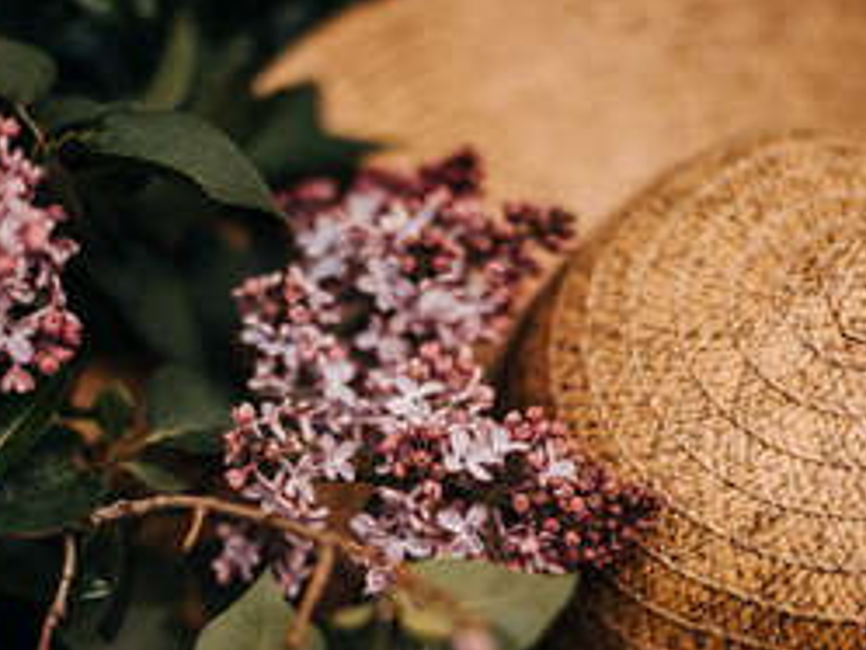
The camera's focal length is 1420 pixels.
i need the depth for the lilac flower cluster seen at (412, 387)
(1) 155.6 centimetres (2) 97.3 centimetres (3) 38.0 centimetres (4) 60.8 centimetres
3
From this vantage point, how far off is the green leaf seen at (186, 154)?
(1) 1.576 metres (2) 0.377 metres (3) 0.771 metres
2
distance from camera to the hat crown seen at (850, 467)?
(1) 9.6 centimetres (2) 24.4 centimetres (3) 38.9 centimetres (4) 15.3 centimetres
3
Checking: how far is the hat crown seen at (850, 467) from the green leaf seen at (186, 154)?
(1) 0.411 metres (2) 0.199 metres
2
